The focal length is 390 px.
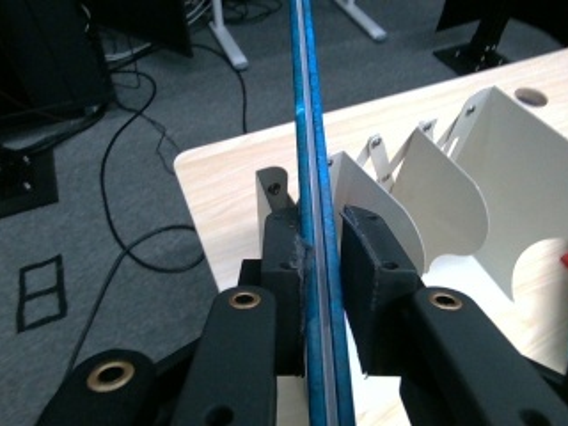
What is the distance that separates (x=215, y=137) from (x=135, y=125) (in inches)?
13.11

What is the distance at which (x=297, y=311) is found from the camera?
0.252ft

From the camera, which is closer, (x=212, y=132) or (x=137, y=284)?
(x=137, y=284)

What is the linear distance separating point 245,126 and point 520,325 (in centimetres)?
131.1

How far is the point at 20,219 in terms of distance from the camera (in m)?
1.248

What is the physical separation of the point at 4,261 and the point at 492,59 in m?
2.089

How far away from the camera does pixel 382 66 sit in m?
1.819

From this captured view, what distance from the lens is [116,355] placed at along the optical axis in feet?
0.193

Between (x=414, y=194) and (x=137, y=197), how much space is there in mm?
1144

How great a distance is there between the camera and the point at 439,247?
0.335 meters

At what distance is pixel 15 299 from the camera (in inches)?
42.34

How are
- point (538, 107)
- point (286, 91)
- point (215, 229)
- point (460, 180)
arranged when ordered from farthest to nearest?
1. point (286, 91)
2. point (538, 107)
3. point (215, 229)
4. point (460, 180)

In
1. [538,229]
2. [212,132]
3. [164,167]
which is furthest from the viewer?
[212,132]

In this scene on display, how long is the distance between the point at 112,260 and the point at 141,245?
9.0 cm

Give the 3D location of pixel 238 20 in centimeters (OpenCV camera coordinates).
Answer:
(-24.3, -103.7, 206.9)

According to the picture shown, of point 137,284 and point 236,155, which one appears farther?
point 137,284

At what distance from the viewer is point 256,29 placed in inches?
79.29

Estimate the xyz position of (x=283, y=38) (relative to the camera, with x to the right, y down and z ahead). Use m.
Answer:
(-0.004, -0.896, 1.971)

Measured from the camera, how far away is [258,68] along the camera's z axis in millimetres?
1799

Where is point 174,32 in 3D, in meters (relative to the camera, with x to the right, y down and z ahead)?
(-0.433, -0.716, 1.528)

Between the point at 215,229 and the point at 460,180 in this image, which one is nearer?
the point at 460,180

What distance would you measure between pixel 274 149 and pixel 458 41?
74.80 inches

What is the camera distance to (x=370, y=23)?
6.637 feet
